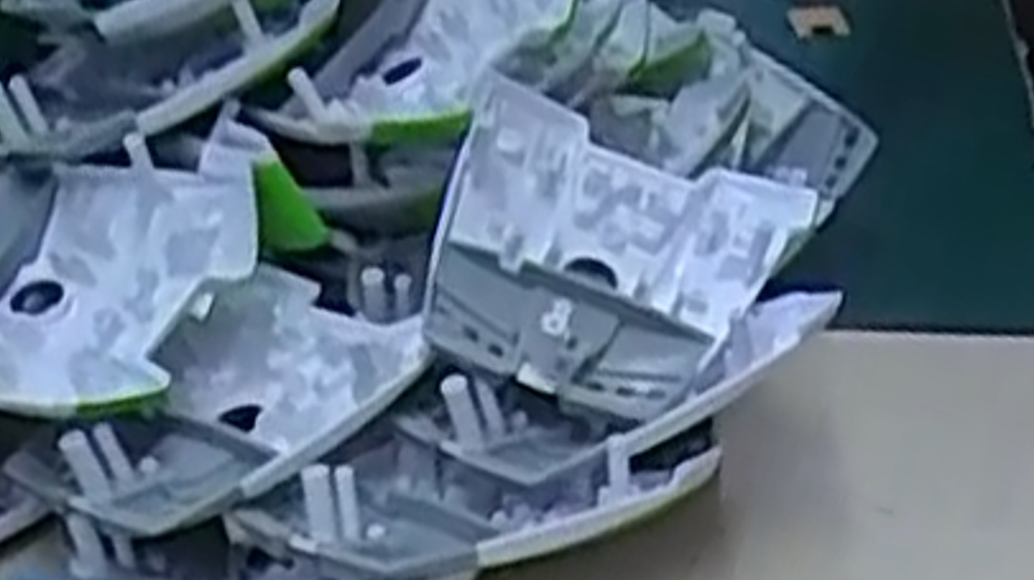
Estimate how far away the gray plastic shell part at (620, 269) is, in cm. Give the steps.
Edges: (476, 105), (812, 229)
Real span ~ 9.9 cm
Span in the image = sqrt((812 - 476)**2 + (229 - 105)**2) = 358 px
Focal length ~ 1810 px
Depth = focal length * real span / span in the image = 1810 * 9.9 / 358 = 50.1 cm
